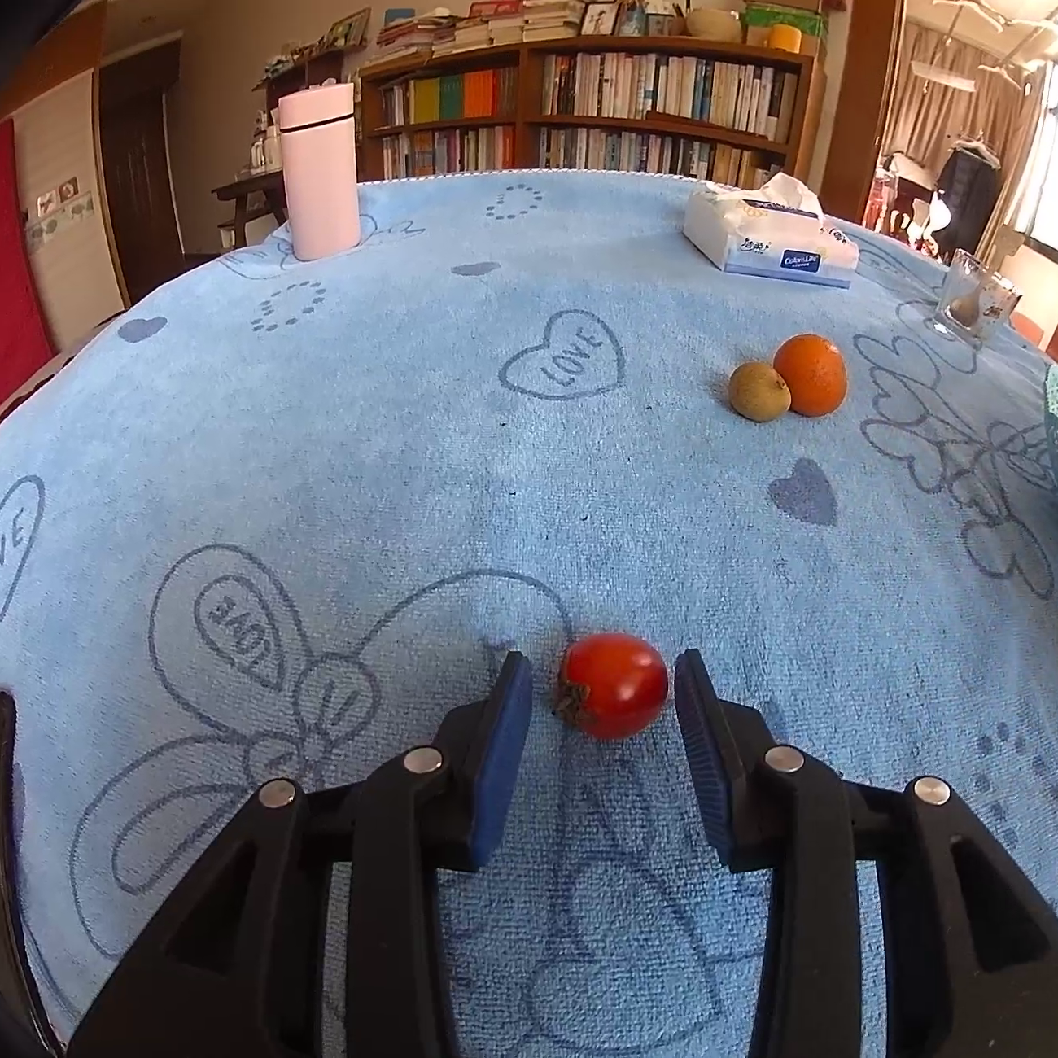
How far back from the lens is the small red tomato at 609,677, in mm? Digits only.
113

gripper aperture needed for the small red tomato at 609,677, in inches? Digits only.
1.0

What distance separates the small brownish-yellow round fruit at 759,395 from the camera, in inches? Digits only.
8.0

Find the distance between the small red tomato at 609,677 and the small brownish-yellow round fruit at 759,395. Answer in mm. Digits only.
145

